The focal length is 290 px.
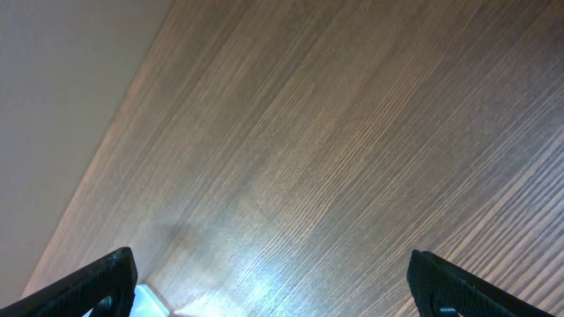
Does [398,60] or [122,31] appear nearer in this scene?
[398,60]

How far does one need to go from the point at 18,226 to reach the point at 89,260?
0.450 feet

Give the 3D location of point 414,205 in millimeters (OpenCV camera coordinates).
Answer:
(140, 50, 294)

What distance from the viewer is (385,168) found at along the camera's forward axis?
1.012 feet

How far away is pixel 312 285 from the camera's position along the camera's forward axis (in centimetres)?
33.0

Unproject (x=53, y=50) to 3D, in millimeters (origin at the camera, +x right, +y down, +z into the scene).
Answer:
(-307, -145, 384)

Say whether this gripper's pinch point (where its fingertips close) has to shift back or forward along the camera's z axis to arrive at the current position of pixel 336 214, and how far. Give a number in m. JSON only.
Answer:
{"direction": "forward", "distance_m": 0.231}

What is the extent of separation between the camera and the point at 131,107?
47.6 centimetres

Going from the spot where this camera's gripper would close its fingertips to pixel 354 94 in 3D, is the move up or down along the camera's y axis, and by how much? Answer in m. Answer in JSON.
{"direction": "up", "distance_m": 0.107}

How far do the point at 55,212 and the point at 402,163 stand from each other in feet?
1.955

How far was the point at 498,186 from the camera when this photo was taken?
26.7 centimetres

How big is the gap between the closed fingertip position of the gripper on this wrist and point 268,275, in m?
0.282

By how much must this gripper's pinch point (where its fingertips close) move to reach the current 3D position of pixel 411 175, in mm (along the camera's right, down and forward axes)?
(138, -16, 202)

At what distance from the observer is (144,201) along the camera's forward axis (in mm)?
446

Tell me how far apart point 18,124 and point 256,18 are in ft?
1.211

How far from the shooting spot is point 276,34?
1.234 ft

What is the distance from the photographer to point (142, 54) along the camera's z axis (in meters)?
0.471

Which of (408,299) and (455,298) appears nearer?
(455,298)

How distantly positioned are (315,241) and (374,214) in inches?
2.95

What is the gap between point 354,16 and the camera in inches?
13.22

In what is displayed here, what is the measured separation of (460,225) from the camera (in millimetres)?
277

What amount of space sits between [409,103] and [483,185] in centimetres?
10.7

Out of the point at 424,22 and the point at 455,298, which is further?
the point at 424,22

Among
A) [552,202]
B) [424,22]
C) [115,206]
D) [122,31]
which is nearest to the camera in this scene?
[552,202]

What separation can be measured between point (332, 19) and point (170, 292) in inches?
17.02

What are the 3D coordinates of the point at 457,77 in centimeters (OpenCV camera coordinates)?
(18.1, -8.2, 28.8)

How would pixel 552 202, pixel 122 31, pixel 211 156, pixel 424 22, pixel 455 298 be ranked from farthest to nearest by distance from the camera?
1. pixel 122 31
2. pixel 211 156
3. pixel 424 22
4. pixel 552 202
5. pixel 455 298
